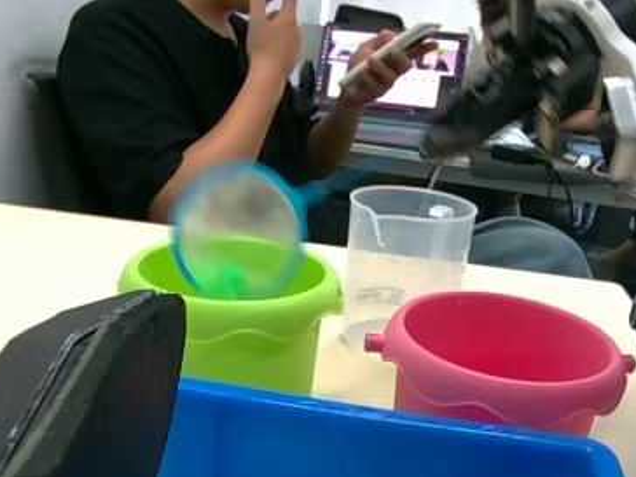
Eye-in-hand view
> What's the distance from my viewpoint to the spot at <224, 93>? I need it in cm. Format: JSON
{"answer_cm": 95.8}
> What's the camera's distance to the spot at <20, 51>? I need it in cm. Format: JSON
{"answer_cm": 92.0}
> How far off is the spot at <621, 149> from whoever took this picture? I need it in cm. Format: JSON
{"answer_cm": 29.7}
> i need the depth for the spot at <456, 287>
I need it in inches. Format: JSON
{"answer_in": 19.2}
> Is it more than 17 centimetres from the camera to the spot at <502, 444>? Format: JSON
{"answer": true}
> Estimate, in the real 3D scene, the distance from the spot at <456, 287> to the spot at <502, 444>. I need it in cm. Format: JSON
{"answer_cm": 23.9}
